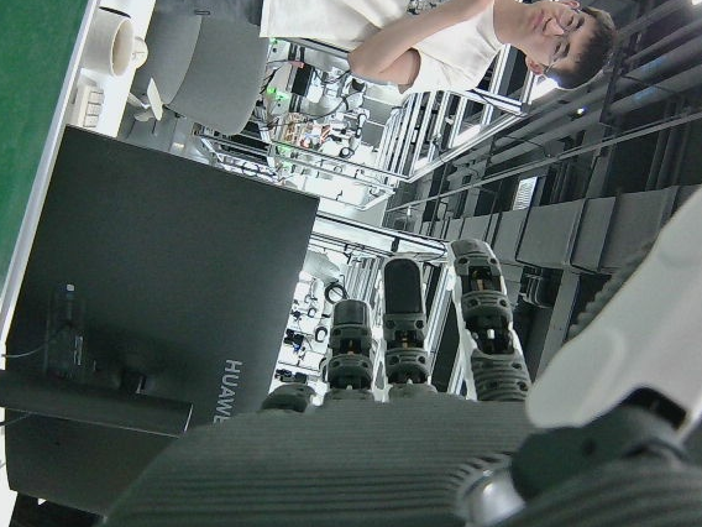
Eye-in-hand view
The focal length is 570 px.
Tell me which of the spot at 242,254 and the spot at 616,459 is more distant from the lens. spot at 242,254
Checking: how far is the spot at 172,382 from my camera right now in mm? 687
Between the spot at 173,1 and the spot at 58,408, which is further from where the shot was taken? spot at 173,1
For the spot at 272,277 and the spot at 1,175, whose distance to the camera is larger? spot at 272,277
